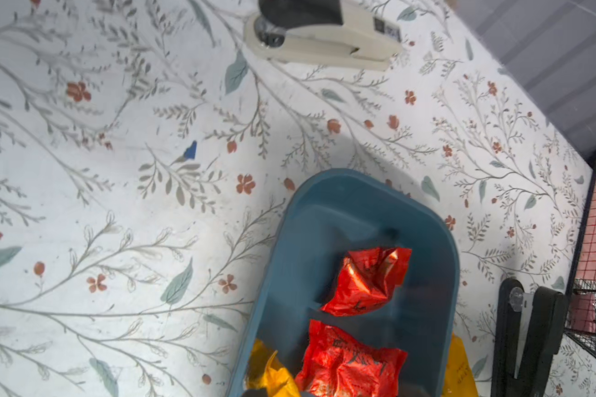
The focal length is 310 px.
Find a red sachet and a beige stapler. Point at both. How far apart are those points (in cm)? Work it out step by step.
Red sachet: at (349, 372), depth ≈ 24.9 cm
Beige stapler: at (313, 27), depth ≈ 25.8 cm
Gap across the image ≈ 27.0 cm
Depth gap = 25.8 - 24.9 = 0.9 cm
Total distance = √(gap across the image² + depth gap²) = √(27.0² + 0.9²) = 27.0 cm
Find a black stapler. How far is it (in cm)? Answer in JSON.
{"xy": [531, 315], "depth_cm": 34.8}
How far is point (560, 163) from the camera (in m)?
0.466
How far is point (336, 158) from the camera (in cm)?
30.3
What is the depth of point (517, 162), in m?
0.422
